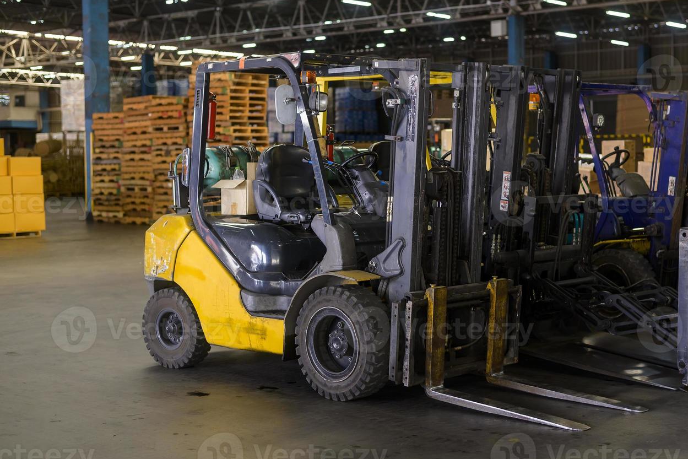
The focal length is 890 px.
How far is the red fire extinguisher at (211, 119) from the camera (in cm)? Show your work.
Edges: (213, 93), (211, 140)
Real span ≈ 30.9 cm
Span in pixels = √((213 - 211)² + (140 - 93)²) = 47 px
Distance = focal length · real span / span in pixels = 890 · 30.9 / 47 = 585.1 cm
